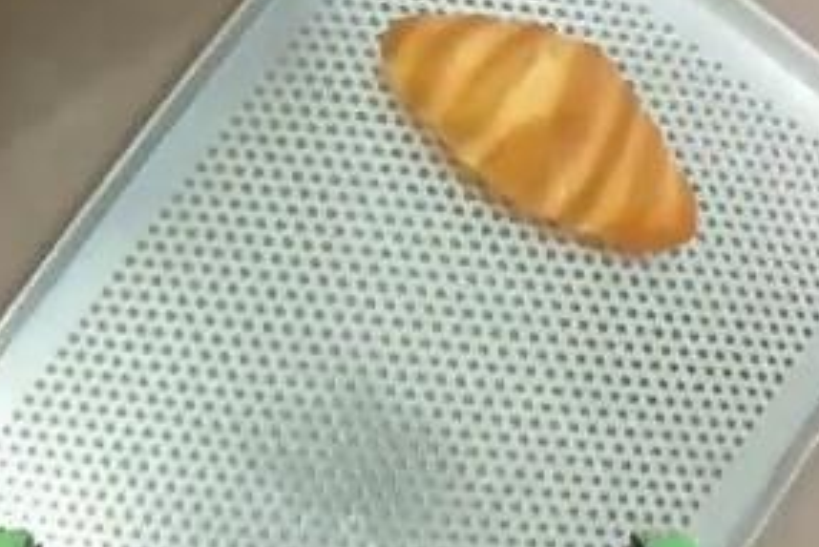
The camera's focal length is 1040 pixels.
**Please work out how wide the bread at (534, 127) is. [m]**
Around 0.07 metres.

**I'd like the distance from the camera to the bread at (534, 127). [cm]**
Around 38 centimetres.

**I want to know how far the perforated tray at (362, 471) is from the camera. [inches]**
Around 16 inches.

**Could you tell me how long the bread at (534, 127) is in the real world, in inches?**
Around 5 inches.

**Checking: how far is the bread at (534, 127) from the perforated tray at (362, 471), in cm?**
Around 15 centimetres.

